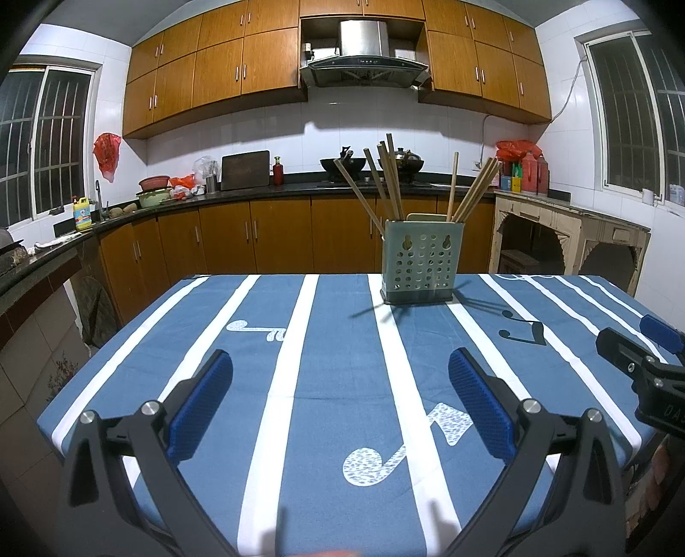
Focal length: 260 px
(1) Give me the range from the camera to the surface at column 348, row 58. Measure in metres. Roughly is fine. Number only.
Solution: 1.24
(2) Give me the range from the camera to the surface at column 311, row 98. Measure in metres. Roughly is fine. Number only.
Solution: 1.74
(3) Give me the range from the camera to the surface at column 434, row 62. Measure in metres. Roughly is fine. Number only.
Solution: 1.28
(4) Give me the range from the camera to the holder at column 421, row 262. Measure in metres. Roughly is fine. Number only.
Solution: 0.42
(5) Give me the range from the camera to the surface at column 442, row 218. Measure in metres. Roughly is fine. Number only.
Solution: 0.44
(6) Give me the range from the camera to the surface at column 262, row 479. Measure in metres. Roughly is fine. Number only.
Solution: 0.16
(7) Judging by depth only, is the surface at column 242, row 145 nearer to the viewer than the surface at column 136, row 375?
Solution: No
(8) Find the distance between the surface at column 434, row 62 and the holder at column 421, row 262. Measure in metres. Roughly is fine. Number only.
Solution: 1.79
